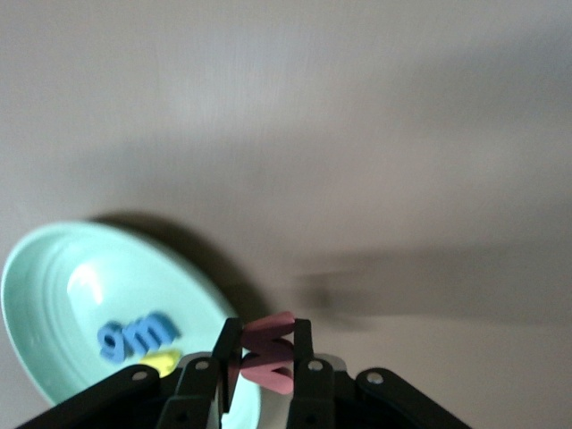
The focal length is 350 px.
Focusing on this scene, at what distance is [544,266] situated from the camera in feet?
0.516

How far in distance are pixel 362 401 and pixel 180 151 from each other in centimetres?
15.2

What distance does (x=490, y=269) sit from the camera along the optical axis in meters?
0.165

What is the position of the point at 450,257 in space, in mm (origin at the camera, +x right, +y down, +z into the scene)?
(79, 19, 168)

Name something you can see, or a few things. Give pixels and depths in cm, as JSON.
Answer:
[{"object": "red foam lowercase letter", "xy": [266, 352], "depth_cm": 14.8}]

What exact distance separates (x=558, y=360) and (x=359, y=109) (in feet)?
0.516

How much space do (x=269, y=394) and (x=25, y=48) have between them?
0.261 meters

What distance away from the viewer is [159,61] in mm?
178

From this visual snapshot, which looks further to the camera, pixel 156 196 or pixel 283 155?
pixel 156 196

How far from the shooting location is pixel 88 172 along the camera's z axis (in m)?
0.216

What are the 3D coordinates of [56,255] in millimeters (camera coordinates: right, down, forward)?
(-159, 25, 235)

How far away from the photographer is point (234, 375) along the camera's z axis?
143 mm

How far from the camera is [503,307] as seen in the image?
0.554 feet

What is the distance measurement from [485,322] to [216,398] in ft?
0.453

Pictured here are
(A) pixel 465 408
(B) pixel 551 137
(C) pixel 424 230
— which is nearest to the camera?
(B) pixel 551 137

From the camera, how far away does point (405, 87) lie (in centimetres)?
14.9

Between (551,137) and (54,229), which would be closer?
(551,137)

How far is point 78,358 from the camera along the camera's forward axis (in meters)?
0.275
